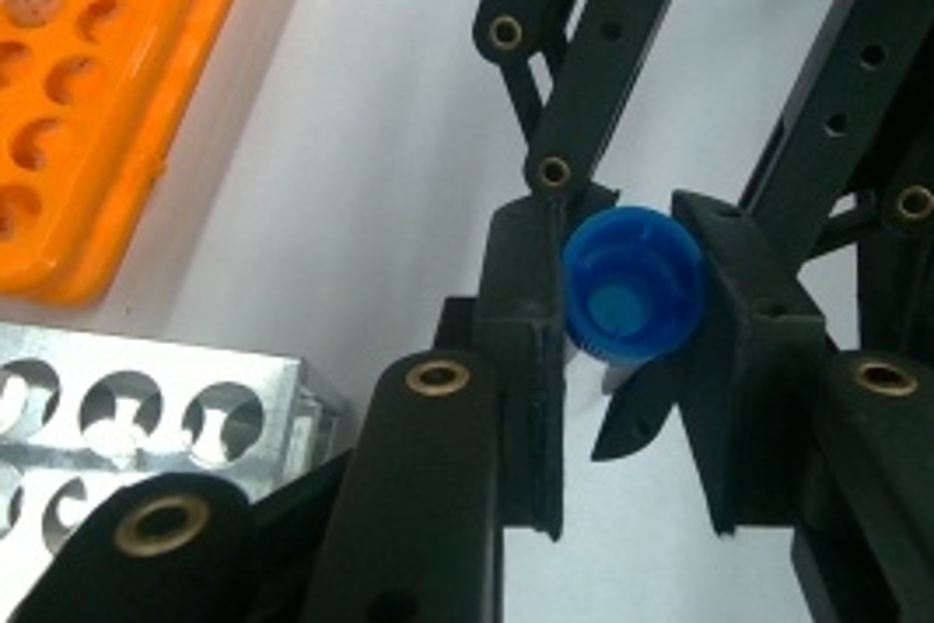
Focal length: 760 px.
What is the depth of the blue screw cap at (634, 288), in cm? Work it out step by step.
Actual span ~ 1.9 cm
Opposite edges: (634, 208), (634, 365)
Span in the image = 365 - 208 = 157 px
Depth = focal length * actual span / span in the image = 760 * 1.9 / 157 = 9.2 cm
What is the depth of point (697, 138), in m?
0.302
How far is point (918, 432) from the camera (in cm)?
6.4
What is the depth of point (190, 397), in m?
0.177
